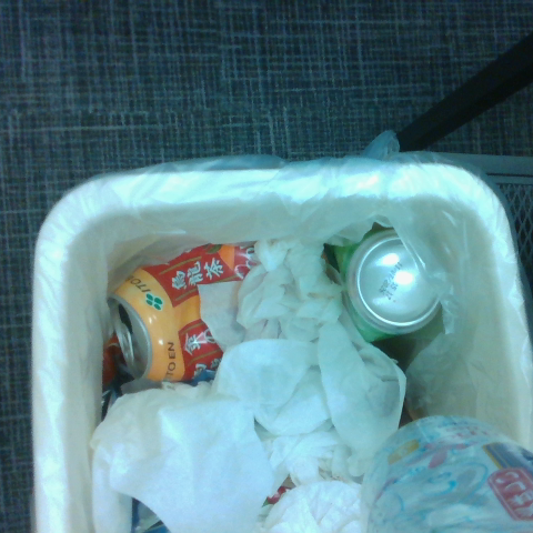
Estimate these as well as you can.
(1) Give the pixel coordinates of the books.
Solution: I can't find the books in this picture.
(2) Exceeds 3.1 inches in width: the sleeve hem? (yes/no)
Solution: I can't spot any sleeve hem.
(3) Would you mind estimating how wide the green can is?
Solution: About 1.9 inches.
(4) Is an orange can in the frame? (yes/no)
Solution: Yes.
